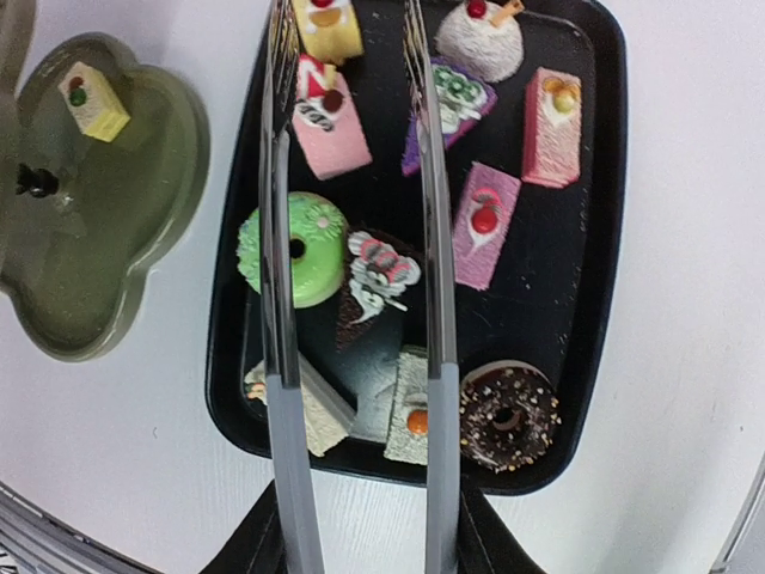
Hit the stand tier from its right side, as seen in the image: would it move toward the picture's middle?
No.
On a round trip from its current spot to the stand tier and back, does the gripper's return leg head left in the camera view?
No.
